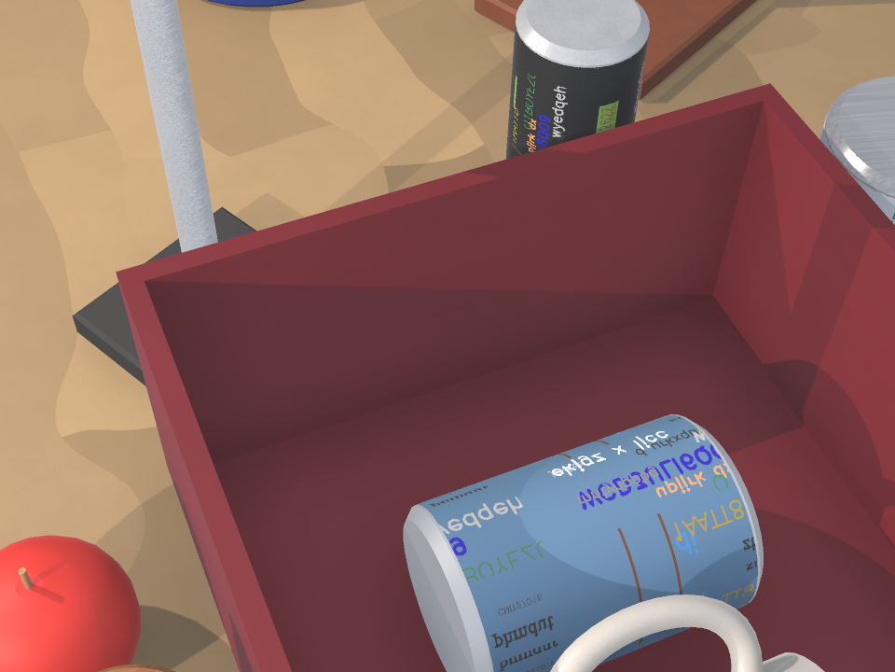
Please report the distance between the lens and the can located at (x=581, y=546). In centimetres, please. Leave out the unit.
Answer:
43.8
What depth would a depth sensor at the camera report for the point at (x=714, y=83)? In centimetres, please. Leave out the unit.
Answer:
70.2
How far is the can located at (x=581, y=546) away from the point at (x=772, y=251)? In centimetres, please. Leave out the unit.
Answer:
17.0
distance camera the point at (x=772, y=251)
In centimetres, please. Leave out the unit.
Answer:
54.0
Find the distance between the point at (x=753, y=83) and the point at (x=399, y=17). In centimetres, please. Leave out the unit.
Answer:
19.6
